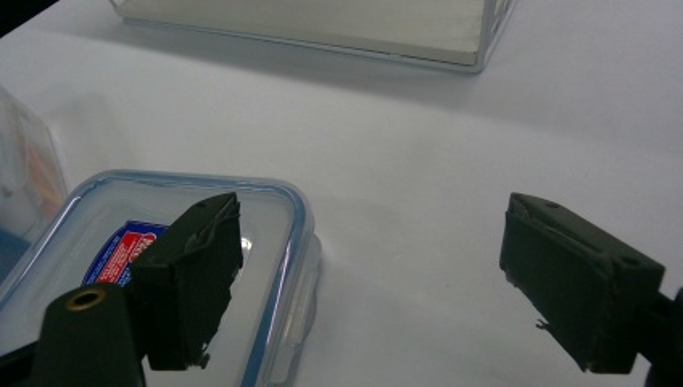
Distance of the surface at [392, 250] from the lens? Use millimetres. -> 173 mm
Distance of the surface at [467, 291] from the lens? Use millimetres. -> 155 mm
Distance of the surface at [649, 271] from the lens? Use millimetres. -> 62 mm
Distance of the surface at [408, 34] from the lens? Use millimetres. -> 243 mm
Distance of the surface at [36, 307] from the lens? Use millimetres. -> 133 mm
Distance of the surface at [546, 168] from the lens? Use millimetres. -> 180 mm
